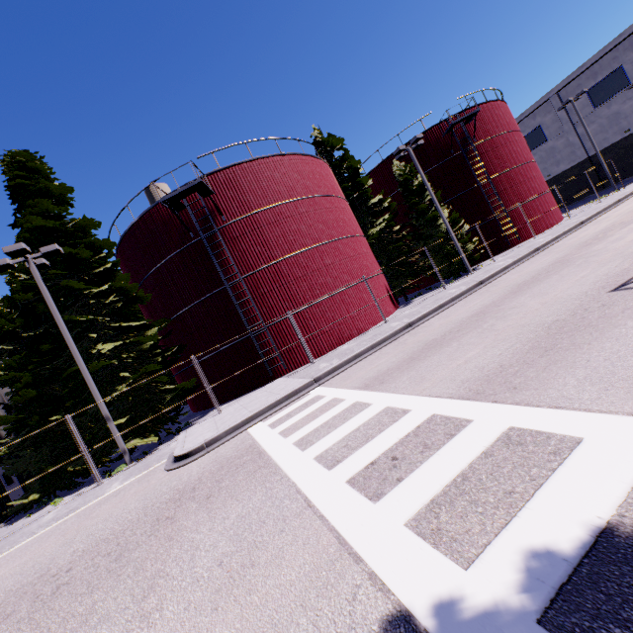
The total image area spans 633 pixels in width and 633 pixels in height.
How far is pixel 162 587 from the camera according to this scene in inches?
166

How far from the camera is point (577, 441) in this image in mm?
3227

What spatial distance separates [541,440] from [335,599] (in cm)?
266

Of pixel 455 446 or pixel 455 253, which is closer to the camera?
pixel 455 446

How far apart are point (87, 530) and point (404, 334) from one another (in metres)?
11.8

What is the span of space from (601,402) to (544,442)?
89 centimetres

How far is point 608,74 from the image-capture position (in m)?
39.7

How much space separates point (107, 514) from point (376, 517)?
8.87 meters

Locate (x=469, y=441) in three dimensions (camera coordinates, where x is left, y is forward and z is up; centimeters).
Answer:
(-197, 409, -162)

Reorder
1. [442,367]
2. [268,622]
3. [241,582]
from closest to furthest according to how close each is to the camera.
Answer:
1. [268,622]
2. [241,582]
3. [442,367]

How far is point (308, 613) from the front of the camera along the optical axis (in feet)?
9.21

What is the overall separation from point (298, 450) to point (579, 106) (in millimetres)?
60346

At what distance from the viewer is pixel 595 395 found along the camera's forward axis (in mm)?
3775

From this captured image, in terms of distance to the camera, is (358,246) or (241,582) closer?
(241,582)

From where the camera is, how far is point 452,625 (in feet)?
7.16

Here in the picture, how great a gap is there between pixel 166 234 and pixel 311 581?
62.6 feet

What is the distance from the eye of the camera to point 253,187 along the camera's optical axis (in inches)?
728

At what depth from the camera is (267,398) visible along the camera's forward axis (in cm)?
1270

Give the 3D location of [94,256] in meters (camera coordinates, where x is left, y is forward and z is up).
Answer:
(12.26, 17.47, 3.30)

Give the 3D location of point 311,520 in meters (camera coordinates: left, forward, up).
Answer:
(0.07, 4.08, -2.63)

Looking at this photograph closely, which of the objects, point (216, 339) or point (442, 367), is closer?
point (442, 367)

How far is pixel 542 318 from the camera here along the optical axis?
7.14m

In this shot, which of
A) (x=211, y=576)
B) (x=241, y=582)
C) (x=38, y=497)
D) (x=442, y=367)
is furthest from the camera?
(x=38, y=497)
